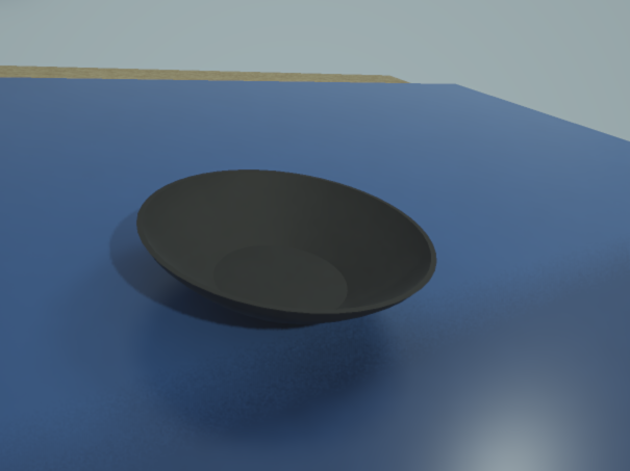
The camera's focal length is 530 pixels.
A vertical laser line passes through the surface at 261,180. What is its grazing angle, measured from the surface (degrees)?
38°
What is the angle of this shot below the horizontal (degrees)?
27°
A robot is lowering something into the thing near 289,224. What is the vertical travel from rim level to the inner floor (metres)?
0.04 m
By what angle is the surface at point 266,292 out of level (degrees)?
0°
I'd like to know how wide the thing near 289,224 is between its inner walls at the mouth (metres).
0.16 m
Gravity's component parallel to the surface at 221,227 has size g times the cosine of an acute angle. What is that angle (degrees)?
52°
